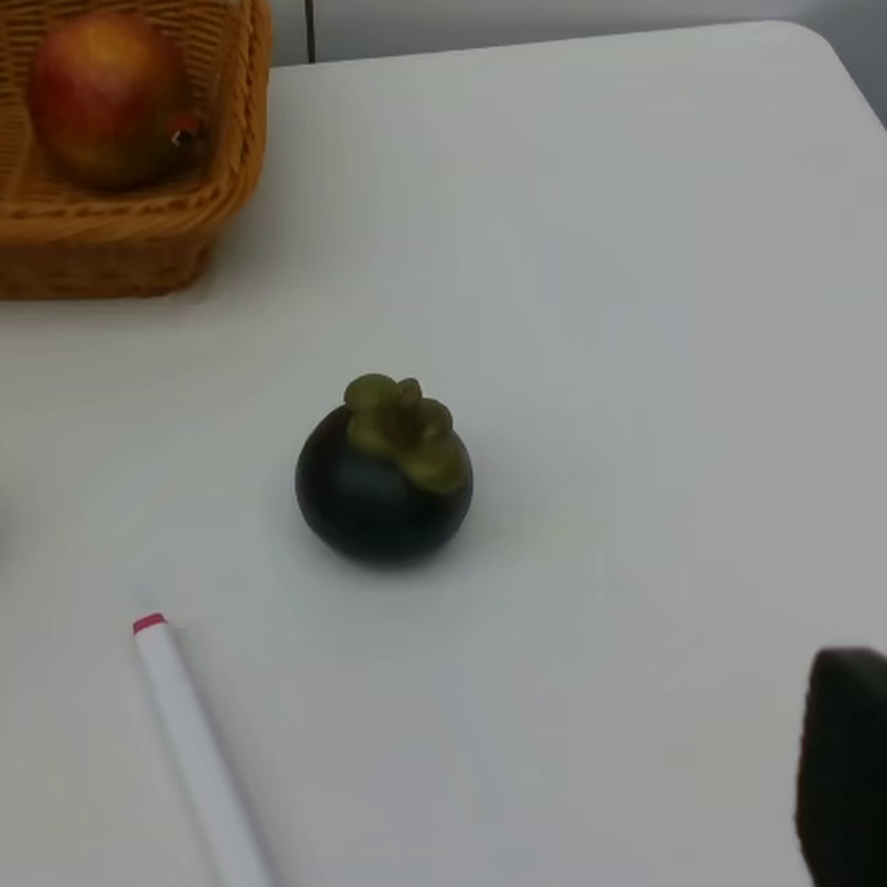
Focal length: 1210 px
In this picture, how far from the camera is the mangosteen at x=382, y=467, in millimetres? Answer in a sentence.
The estimated depth of the mangosteen at x=382, y=467 from the camera is 403 mm.
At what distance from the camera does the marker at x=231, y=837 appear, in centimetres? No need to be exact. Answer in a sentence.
The distance between the lens and the marker at x=231, y=837 is 36 cm.
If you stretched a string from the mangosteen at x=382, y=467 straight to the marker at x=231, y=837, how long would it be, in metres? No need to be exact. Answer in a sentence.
The straight-line distance between the mangosteen at x=382, y=467 and the marker at x=231, y=837 is 0.12 m.
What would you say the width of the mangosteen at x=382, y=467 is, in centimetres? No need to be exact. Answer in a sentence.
The real-world width of the mangosteen at x=382, y=467 is close to 6 cm.
